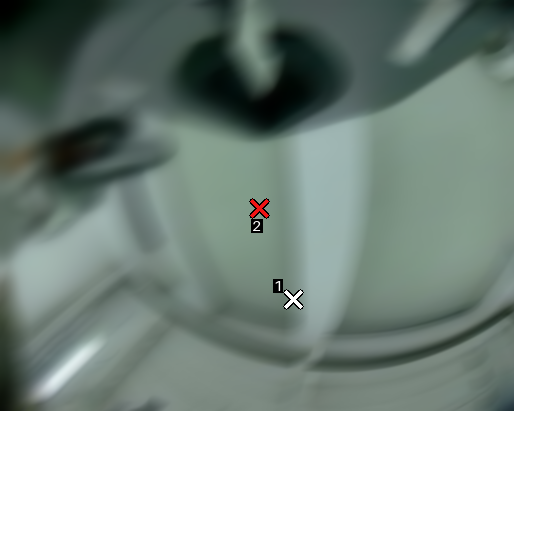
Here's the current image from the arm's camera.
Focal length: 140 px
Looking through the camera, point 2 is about 65.9 cm away.
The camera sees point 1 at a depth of 79.3 cm.
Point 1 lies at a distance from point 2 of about 64.9 cm.
